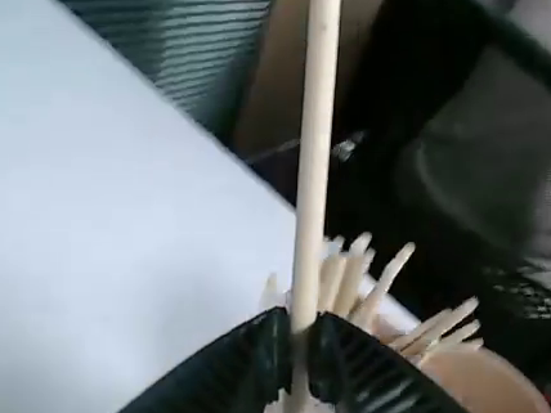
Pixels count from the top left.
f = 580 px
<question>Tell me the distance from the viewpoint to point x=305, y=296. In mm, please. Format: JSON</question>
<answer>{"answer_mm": 139}</answer>
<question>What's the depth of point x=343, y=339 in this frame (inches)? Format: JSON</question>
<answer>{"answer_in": 4.9}</answer>
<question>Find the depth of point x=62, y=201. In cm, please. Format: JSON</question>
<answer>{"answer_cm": 50.0}</answer>
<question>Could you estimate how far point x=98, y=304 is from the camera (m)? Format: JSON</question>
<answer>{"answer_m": 0.437}</answer>
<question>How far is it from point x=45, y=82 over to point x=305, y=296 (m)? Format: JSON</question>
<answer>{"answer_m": 0.544}</answer>
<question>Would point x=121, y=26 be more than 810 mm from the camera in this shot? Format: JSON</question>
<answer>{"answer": true}</answer>
